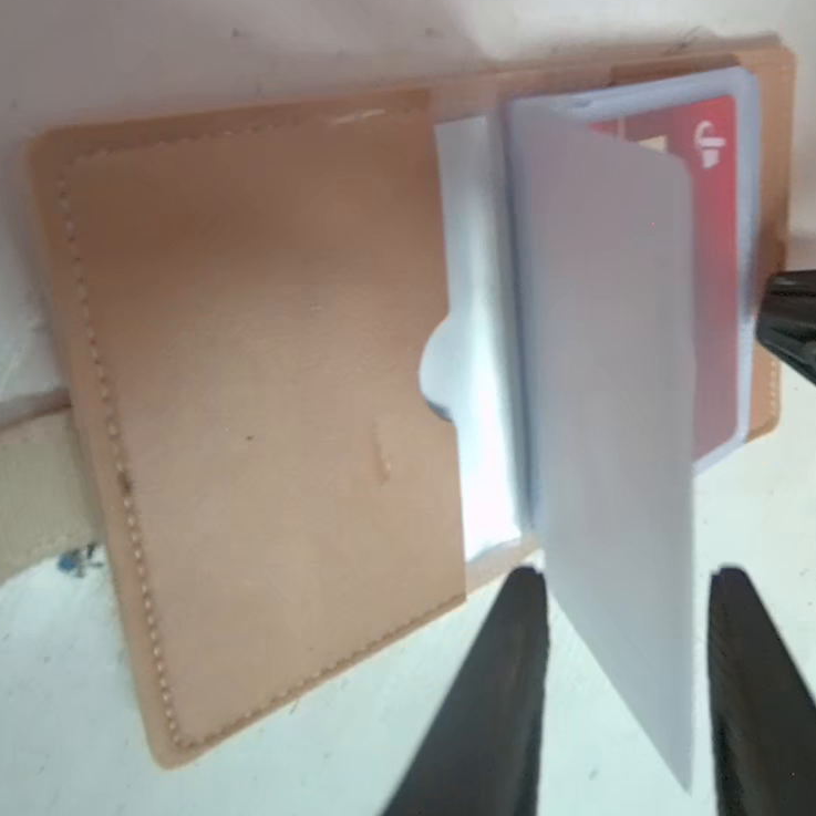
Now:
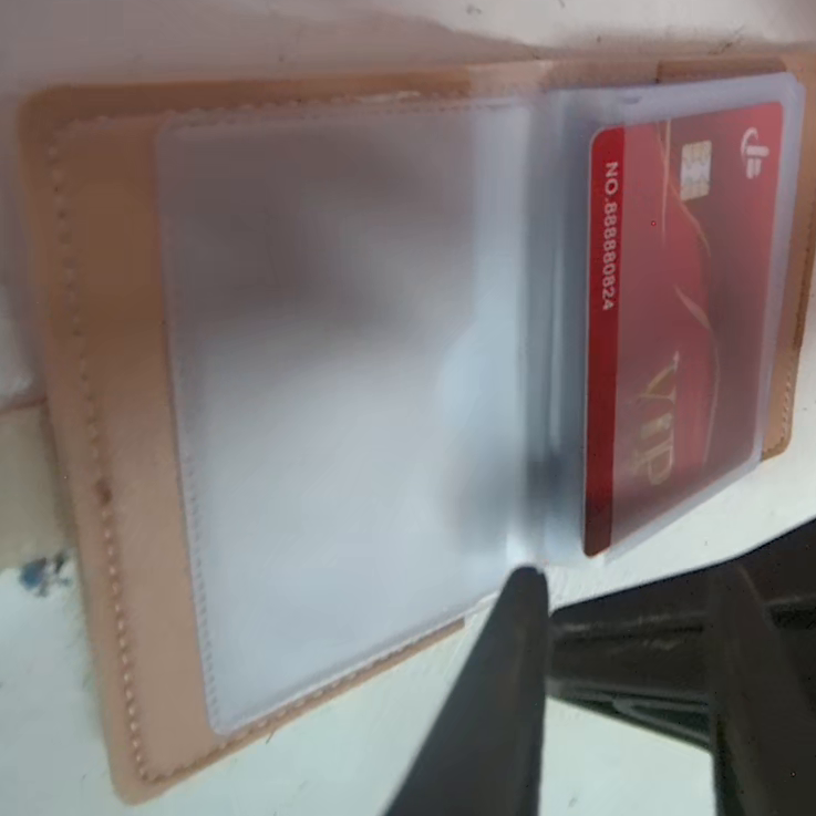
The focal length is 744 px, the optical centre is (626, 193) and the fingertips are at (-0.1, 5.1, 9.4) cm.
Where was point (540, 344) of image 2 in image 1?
[515, 335]
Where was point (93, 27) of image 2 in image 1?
[87, 73]
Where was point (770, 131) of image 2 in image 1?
[724, 122]
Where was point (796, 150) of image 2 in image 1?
[756, 139]
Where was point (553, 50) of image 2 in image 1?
[510, 62]
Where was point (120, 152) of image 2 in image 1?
[118, 181]
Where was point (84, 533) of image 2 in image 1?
[111, 521]
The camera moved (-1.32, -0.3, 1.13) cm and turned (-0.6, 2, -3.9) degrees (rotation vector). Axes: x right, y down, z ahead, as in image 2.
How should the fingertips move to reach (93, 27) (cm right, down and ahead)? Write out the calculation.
In image 1: (87, 73)
Lens distortion: small
With the camera's turn undone = (87, 73) rotated by (0.6, -2, 3.9) degrees = (55, 23)
Shift in x = 55 - 93 = -38 px
Pixels from centre = 55 - 626 = -571 px
Depth = (focal length * move right - pixels from centre * move ahead) / shift = (744 * (-1.32) - (-571) * 1.13) / (-38) = (-982.08 - (-645.23)) / (-38) = -336.85 / (-38) = 8.9 cm
Right of the camera = (x - centre x) * depth / focal length = (93 - 626) * 8.9 / 744 = -6.4 cm
Down from the camera = (y - centre y) * depth / focal length = (27 - 193) * 8.9 / 744 = -2.0 cm
From the fingertips = (right, down, depth) - fingertips = (-6.4, -2.0, 8.9) - (-0.1, 5.1, 9.4) = (-6.3, -7.1, -0.5) cm
Between the fingers? no
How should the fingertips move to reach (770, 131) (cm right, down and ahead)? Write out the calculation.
In image 1: (724, 122)
Lens distortion: small
With the camera's turn undone = (724, 122) rotated by (0.6, -2, 3.9) degrees = (703, 120)
Shift in x = 703 - 770 = -67 px
Pixels from centre = 703 - 626 = 77 px
Depth = (focal length * move right - pixels from centre * move ahead) / shift = (744 * (-1.32) - 77 * 1.13) / (-67) = (-982.08 - 87.01) / (-67) = -1069.09 / (-67) = 16.0 cm
Right of the camera = (x - centre x) * depth / focal length = (770 - 626) * 16.0 / 744 = 3.1 cm
Down from the camera = (y - centre y) * depth / focal length = (131 - 193) * 16.0 / 744 = -1.3 cm
From the fingertips = (right, down, depth) - fingertips = (3.1, -1.3, 16.0) - (-0.1, 5.1, 9.4) = (3.2, -6.4, 6.6) cm
Between the fingers? no
